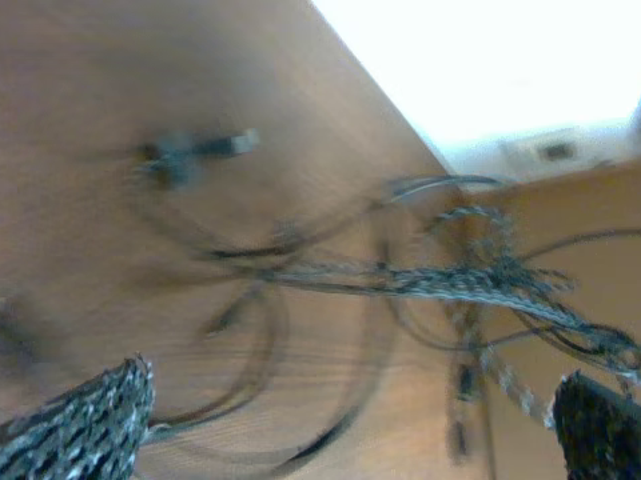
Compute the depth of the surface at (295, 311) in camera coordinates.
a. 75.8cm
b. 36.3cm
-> b. 36.3cm
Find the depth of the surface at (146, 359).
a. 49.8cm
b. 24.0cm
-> b. 24.0cm
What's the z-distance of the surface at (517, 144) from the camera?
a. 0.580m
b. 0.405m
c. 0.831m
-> c. 0.831m
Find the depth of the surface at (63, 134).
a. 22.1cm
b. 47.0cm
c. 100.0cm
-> a. 22.1cm
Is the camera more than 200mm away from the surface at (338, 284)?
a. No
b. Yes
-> b. Yes
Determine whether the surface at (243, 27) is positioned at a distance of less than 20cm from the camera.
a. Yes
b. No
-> b. No
